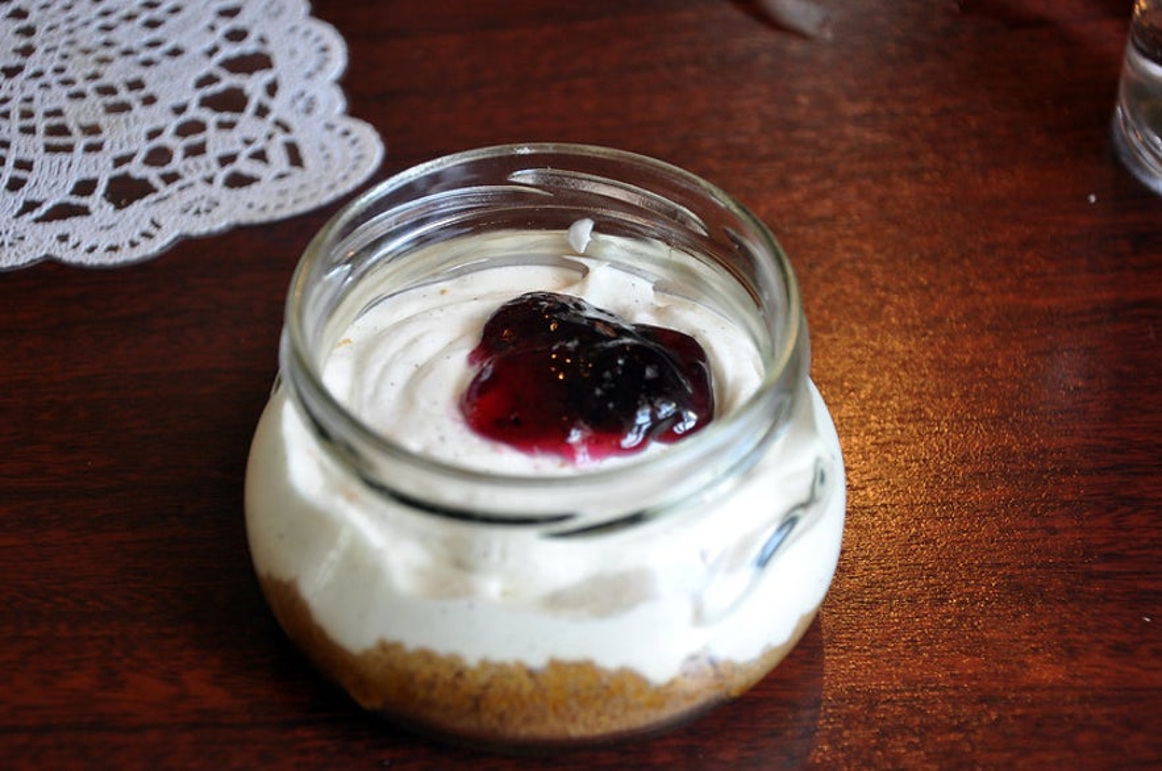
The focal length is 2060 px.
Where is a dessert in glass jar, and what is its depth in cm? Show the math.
Pixel: (546, 450)
Edges: (536, 745), (552, 145)
Size in the image = √((552 − 536)² + (745 − 145)²) = 600 px
Real size ≈ 8.1 cm
Depth = focal length × real size ÷ size in the image = 2060 × 8.1 ÷ 600 = 27.8 cm
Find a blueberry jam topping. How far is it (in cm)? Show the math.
Pixel: (584, 379)
Edges: (469, 361), (711, 392)
Size in the image = √((711 − 469)² + (392 − 361)²) = 244 px
Real size ≈ 3.4 cm
Depth = focal length × real size ÷ size in the image = 2060 × 3.4 ÷ 244 = 28.7 cm
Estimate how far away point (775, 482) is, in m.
0.278
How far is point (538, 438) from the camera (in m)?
0.278
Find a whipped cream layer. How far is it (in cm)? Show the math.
Pixel: (530, 569)
Edges: (252, 453), (836, 542)
Size in the image = √((836 − 252)² + (542 − 453)²) = 591 px
Real size ≈ 7.9 cm
Depth = focal length × real size ÷ size in the image = 2060 × 7.9 ÷ 591 = 27.5 cm
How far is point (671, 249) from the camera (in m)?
0.321
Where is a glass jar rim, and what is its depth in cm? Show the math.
Pixel: (530, 482)
Edges: (286, 324), (803, 332)
Size in the image = √((803 − 286)² + (332 − 324)²) = 517 px
Real size ≈ 6.8 cm
Depth = focal length × real size ÷ size in the image = 2060 × 6.8 ÷ 517 = 27.1 cm
